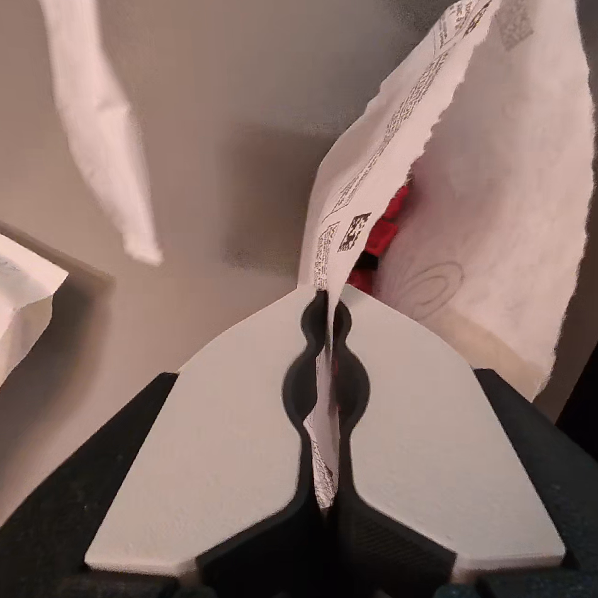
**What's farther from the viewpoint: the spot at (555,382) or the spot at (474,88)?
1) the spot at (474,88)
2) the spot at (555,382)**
2

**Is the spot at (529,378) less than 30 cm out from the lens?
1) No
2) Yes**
2

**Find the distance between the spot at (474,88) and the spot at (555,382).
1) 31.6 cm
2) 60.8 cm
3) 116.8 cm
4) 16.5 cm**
4

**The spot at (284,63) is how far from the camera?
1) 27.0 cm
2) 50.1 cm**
1

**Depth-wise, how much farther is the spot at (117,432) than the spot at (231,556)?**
2.0 cm

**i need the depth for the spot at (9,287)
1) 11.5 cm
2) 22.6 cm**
2

